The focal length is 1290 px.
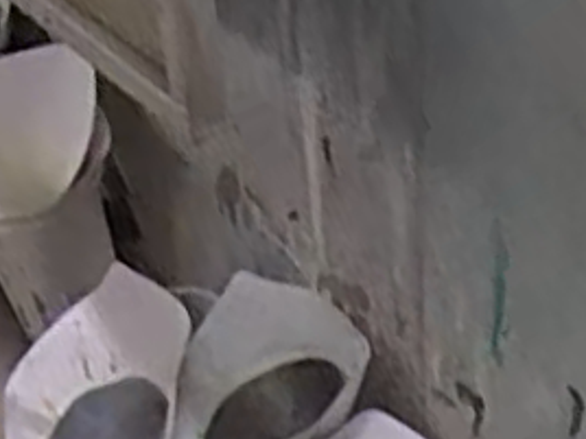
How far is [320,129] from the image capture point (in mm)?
594

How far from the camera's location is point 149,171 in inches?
30.73

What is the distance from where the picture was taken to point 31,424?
67.6cm

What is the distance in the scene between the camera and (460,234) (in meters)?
0.558

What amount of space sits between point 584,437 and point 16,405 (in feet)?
1.012

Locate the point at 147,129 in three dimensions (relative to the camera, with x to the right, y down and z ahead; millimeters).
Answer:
(-82, -50, 732)

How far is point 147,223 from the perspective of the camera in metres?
0.840

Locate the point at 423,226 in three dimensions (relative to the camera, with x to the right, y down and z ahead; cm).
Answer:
(5.9, 0.3, 57.9)

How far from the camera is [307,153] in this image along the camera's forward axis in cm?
61.8

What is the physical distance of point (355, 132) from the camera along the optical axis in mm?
579

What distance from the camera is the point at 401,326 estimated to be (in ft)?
2.053

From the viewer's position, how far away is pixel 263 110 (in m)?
0.630

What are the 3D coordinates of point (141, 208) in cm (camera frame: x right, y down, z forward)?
(-9.6, -0.7, 82.5)
